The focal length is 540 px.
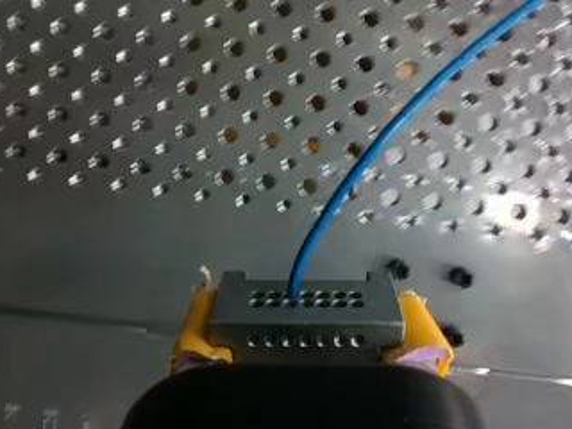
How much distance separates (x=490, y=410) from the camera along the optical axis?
0.872ft

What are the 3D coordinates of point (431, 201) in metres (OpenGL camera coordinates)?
(0.070, 0.006, -0.256)

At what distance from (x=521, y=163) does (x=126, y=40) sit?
192 mm

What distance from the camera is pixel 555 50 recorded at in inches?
9.61

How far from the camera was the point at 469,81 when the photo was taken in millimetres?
247

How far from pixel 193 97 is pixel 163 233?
0.218 feet

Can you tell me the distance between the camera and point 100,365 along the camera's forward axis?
0.274 meters

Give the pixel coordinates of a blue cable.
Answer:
[381,140]

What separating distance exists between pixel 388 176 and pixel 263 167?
0.195ft

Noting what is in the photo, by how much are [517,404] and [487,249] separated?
8.1 centimetres

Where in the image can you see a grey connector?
(302, 310)

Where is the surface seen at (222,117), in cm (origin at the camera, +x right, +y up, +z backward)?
(-3.0, 4.6, -25.5)

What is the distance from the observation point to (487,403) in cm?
26.5

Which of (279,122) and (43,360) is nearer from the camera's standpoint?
(279,122)

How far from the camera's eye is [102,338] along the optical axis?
272mm

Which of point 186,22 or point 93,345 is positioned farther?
point 93,345

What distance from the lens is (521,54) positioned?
9.68 inches

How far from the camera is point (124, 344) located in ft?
0.891
